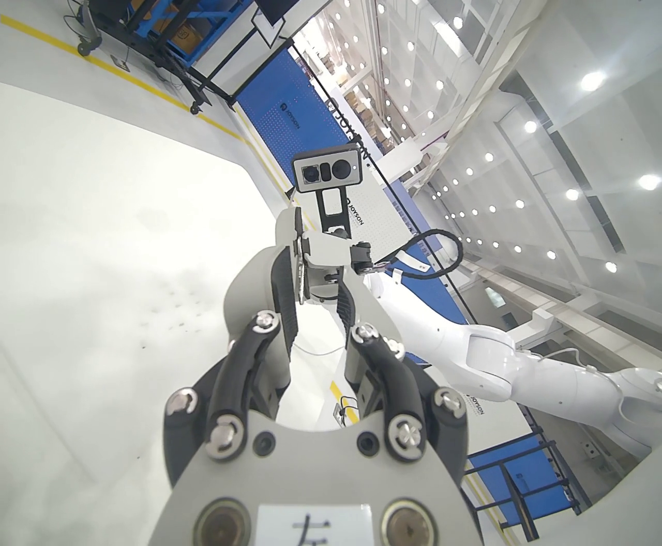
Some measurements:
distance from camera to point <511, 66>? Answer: Roughly 3208 mm from the viewpoint.
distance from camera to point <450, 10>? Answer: Roughly 3300 mm from the viewpoint.
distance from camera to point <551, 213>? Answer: Roughly 4055 mm from the viewpoint.
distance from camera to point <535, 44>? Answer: Roughly 2806 mm from the viewpoint.
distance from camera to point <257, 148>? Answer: Roughly 3221 mm from the viewpoint.
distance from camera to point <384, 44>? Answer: Roughly 4818 mm from the viewpoint.
